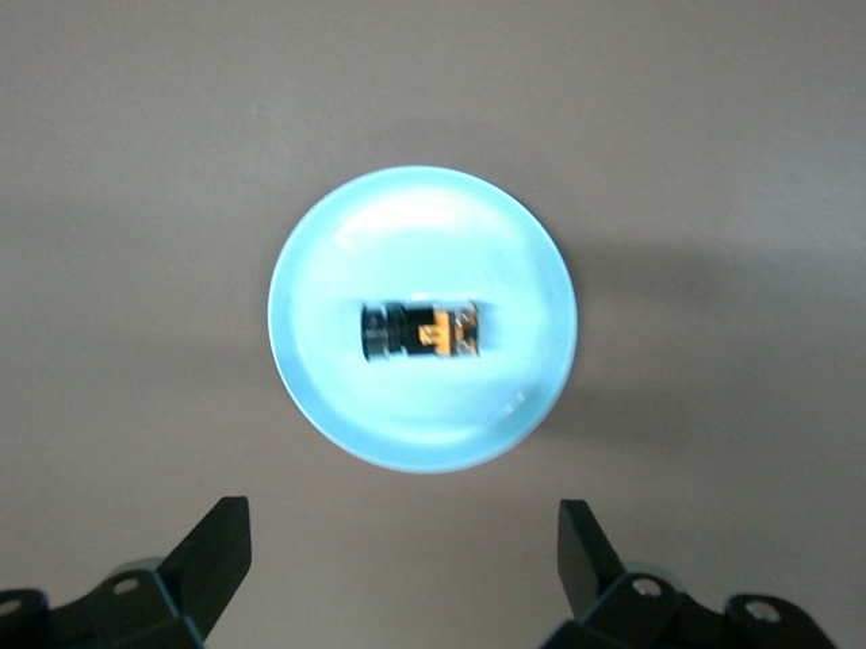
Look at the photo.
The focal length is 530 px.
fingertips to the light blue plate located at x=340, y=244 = 7.8 inches
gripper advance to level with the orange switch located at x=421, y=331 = 5.4 inches
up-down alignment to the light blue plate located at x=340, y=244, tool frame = 4.0 inches up
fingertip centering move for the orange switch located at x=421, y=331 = 0.0 inches to the right, 1.9 inches up
